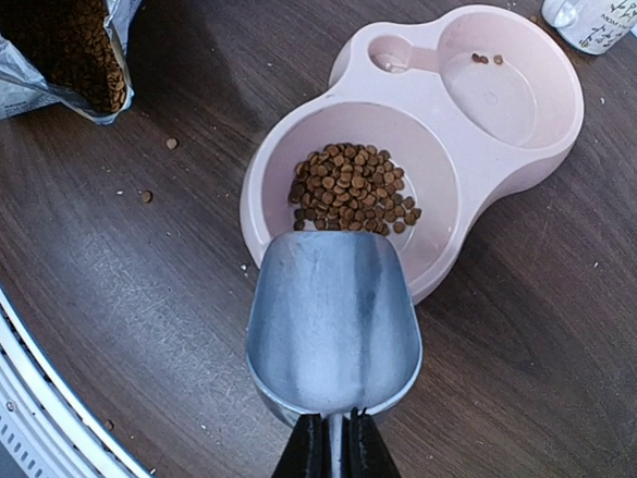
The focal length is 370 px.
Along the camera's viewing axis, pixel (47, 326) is 25.5 centimetres out.
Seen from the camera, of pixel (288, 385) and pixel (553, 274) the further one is pixel (553, 274).
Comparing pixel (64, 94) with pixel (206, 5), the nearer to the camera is pixel (64, 94).
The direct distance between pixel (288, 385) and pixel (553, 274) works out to 26.2 centimetres.
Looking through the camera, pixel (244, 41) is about 28.6 centimetres away.
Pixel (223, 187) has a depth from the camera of 27.0 centimetres.
